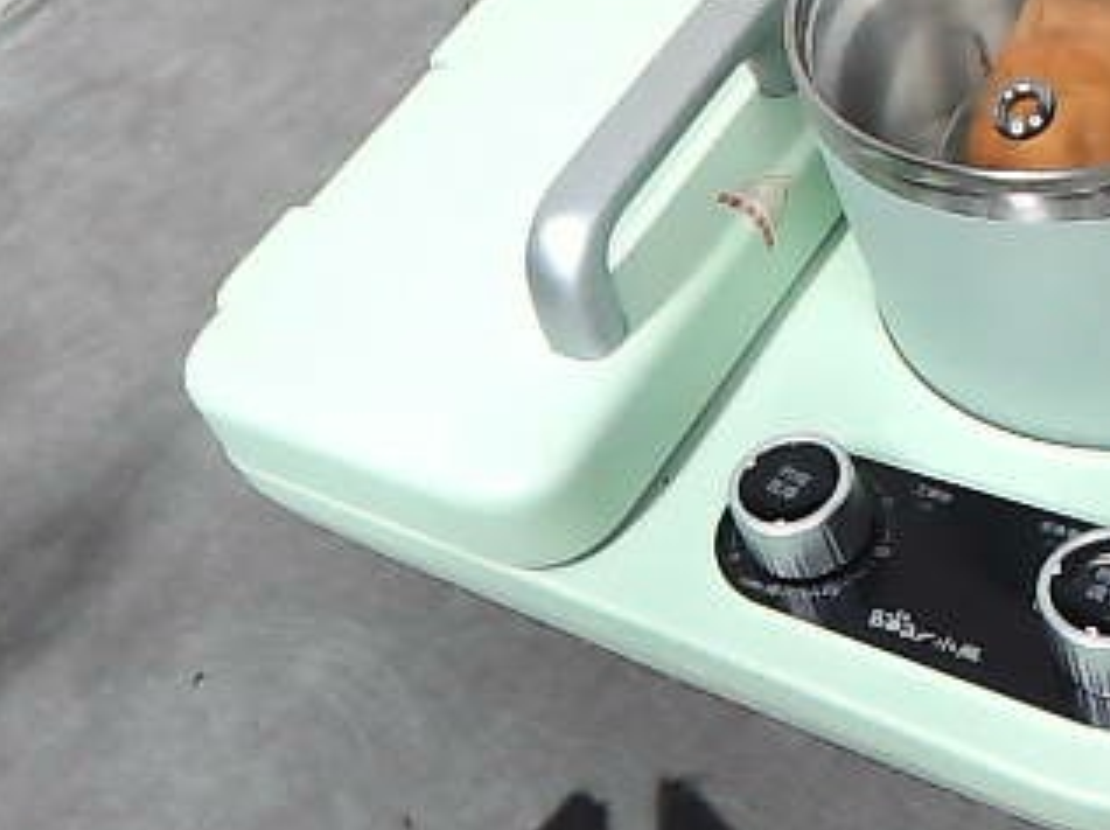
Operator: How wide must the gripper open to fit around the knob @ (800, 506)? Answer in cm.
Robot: 3.2 cm
